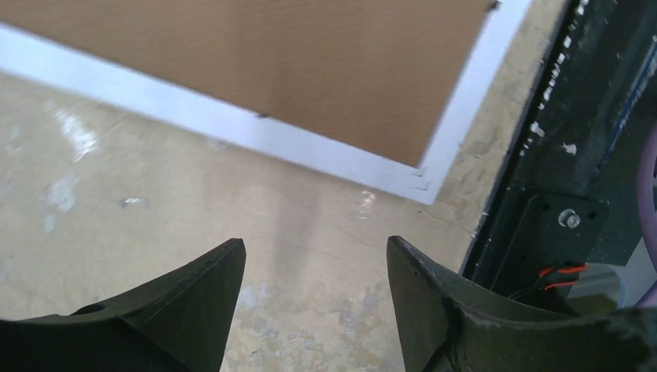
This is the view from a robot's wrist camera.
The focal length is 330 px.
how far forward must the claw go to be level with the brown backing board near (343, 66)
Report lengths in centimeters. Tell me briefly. Roughly 8.4cm.
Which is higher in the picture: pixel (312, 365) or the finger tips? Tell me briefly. The finger tips are higher in the picture.
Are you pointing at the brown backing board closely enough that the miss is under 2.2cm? no
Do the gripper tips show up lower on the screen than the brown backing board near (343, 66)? Yes.
